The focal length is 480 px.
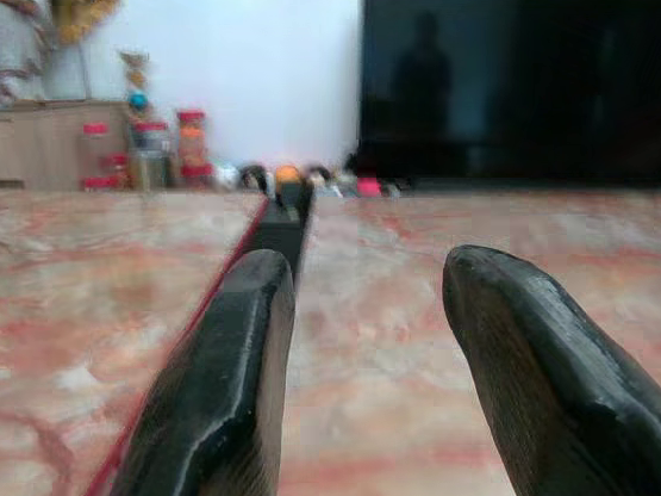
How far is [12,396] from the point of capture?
357 millimetres

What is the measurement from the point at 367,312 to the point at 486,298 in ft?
1.356

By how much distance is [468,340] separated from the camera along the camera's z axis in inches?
3.74

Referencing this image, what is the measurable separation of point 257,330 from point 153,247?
0.661 m

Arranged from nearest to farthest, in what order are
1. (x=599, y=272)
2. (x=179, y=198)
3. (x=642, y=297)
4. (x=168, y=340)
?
(x=168, y=340) < (x=642, y=297) < (x=599, y=272) < (x=179, y=198)

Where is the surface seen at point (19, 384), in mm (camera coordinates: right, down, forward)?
(-244, 107, 371)

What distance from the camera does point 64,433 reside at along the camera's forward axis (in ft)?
1.053

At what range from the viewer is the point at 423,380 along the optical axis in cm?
38.1

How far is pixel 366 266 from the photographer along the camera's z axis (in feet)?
2.010

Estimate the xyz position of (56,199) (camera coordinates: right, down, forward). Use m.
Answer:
(-0.558, -0.098, 0.952)

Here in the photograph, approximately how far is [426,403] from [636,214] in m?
0.725

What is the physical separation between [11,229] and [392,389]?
0.707 m

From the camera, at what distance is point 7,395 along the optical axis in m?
0.359

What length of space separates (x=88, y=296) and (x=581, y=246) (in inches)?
25.59

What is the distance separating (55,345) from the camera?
0.426 m

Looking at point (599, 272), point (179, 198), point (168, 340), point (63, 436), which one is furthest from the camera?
point (179, 198)

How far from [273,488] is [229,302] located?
0.027 metres

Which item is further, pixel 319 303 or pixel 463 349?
pixel 319 303

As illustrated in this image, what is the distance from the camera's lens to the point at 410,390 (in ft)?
1.211

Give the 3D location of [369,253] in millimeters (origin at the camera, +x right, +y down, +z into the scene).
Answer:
(54, 7, 661)

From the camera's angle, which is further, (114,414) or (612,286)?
(612,286)

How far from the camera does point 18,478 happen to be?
0.937 feet
